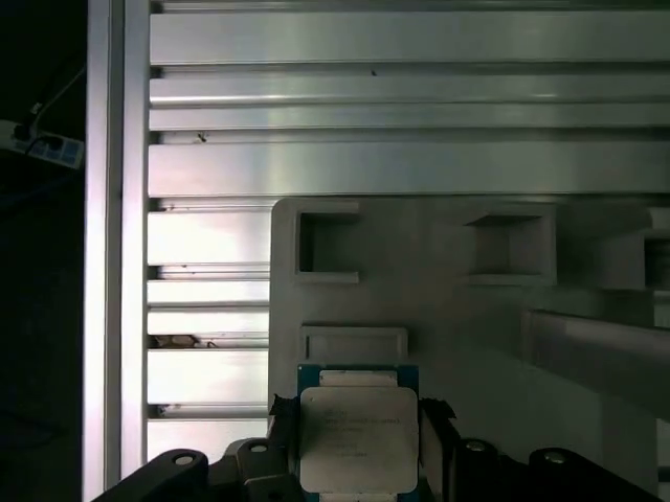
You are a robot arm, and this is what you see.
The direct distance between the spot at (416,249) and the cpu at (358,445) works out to 4.7 inches.
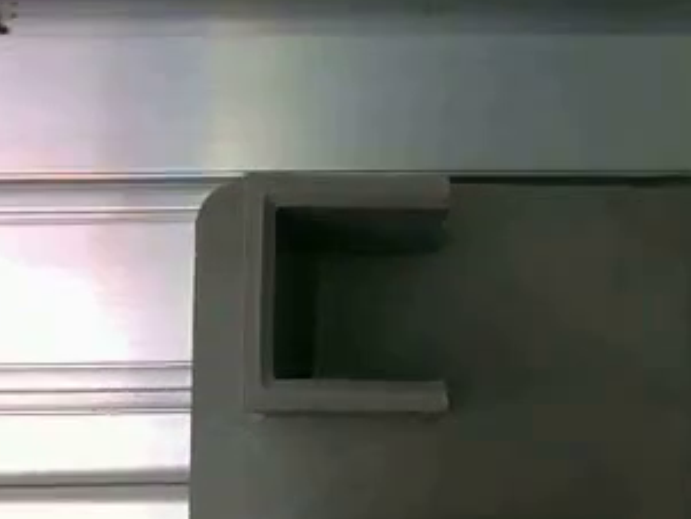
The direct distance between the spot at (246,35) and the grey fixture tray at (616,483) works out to 4.8 inches.
